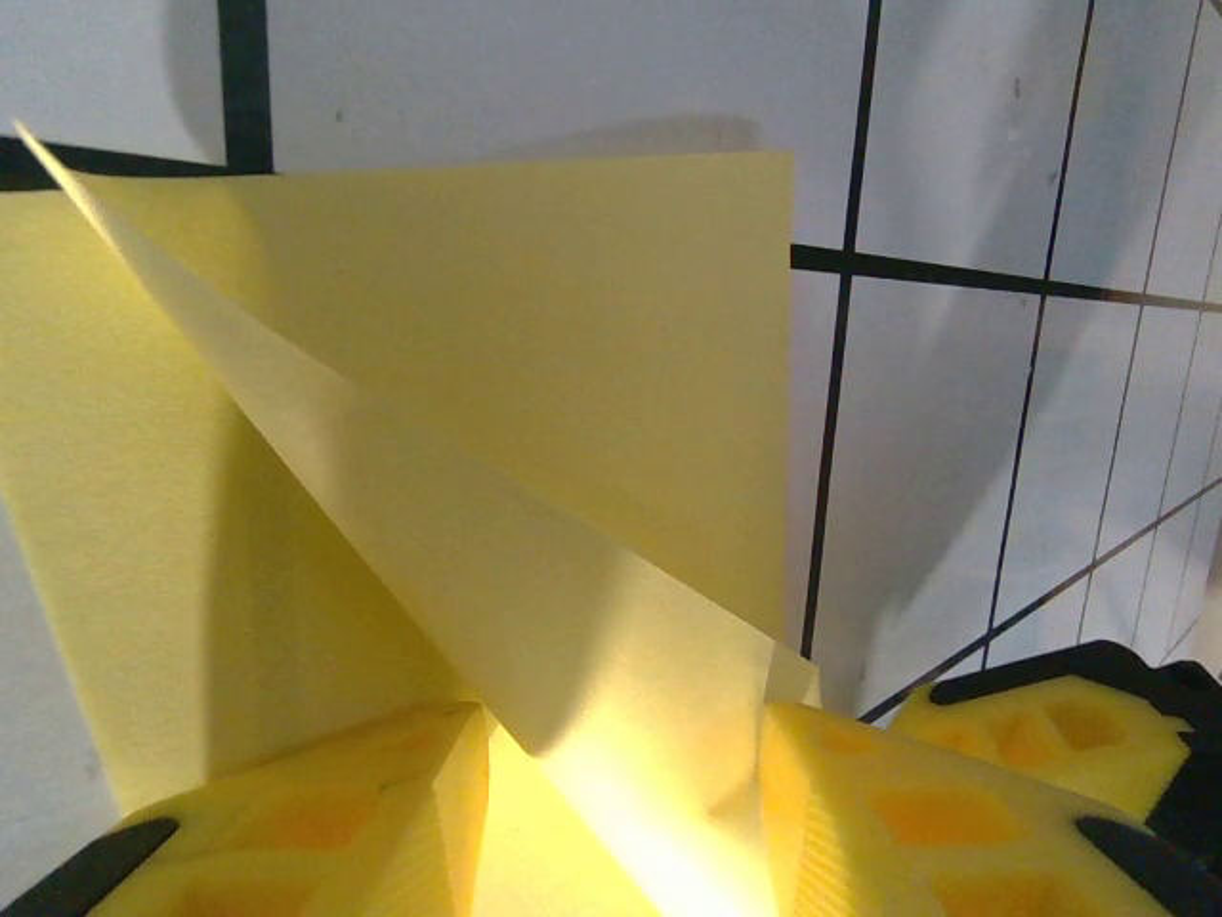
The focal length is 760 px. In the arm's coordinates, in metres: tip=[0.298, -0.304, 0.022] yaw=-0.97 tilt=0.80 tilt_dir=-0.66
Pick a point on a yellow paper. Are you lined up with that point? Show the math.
Yellow paper: pixel (613, 669)
Where the gripper would land if lowered vertically: (618, 738)
Offset right in the image ≈ -0.003 m
Offset up in the image ≈ 0.012 m
Image right, in the arm's axes = (cos(yaw), sin(yaw)) = (cos(-0.97), sin(-0.97)) = (0.565, -0.825)
Image up, in the arm's axes = (-sin(yaw), cos(yaw)) = (0.825, 0.565)
Move = offset right × image right + offset up × image up = -0.003 × (0.565, -0.825) + 0.012 × (0.825, 0.565) = (0.008, 0.009) m
New position = tip + move = (0.298, -0.304) + (0.008, 0.009) = (0.306, -0.295) m
Distance to move = √(0.008² + 0.009²) = 0.012 m
Lined up (within 0.02 m)? 0.012 < 0.02, so yes
